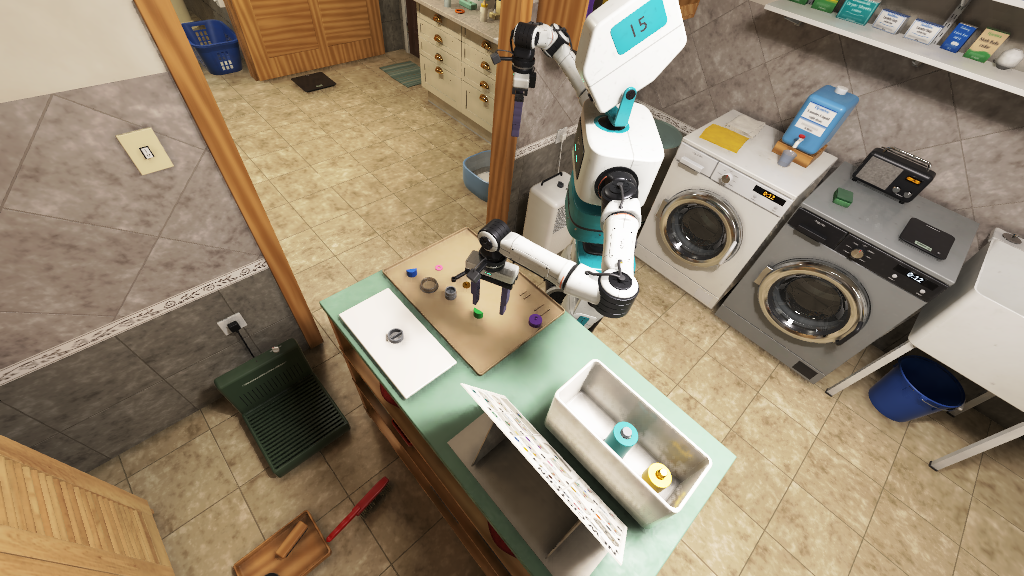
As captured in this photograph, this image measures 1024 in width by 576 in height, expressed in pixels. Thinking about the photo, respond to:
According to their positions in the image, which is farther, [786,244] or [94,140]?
[786,244]

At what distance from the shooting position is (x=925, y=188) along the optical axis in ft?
6.413

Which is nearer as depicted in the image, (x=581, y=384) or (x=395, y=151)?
(x=581, y=384)

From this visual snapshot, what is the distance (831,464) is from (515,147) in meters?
2.183

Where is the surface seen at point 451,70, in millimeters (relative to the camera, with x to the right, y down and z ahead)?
(-478, -1717, 3274)

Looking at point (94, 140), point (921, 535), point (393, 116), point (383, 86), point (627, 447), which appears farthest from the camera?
point (383, 86)

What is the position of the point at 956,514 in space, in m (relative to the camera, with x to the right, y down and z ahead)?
(1.992, 1.015, 1.858)

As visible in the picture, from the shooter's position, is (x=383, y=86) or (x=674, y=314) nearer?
(x=674, y=314)

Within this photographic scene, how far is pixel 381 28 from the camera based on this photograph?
417.6cm

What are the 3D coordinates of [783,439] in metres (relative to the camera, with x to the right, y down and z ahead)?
(1.315, 0.734, 2.009)

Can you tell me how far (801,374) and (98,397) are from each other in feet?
10.239

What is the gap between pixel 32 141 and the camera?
3.197 ft

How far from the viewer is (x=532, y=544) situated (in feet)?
2.974

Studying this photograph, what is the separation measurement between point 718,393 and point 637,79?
170.3 centimetres

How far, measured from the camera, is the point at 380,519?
63.96 inches

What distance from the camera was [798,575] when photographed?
1642 mm

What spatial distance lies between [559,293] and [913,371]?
1934 mm

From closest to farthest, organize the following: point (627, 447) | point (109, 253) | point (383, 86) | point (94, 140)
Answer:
point (627, 447), point (94, 140), point (109, 253), point (383, 86)

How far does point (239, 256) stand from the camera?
1.513m

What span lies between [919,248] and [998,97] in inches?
26.81

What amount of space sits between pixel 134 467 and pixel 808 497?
2.839 m

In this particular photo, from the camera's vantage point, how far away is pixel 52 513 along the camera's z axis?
40.98 inches

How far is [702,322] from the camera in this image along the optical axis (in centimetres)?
243.5
